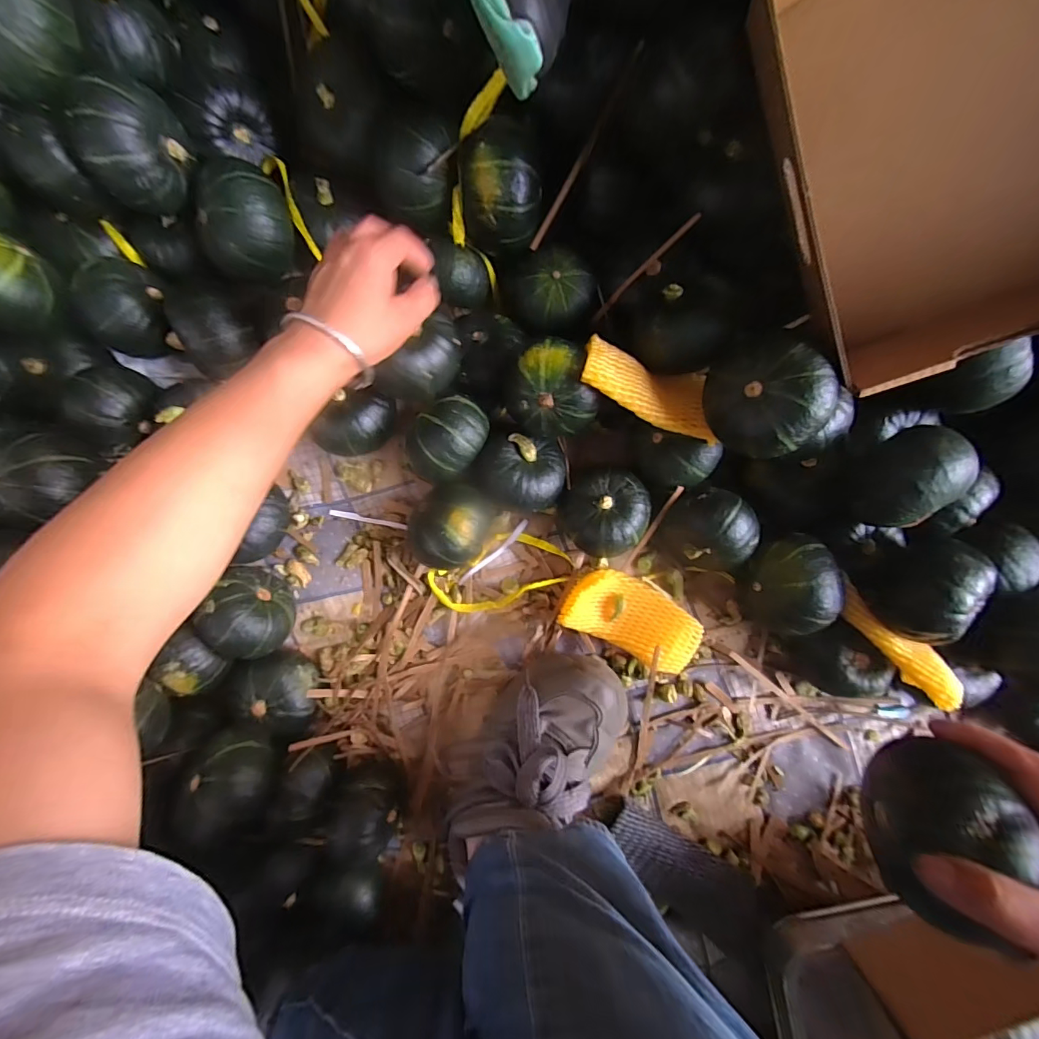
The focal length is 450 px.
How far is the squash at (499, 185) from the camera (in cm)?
40.4
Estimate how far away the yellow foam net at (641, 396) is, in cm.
39.6
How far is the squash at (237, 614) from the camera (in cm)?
45.4
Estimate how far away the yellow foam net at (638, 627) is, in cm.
46.9
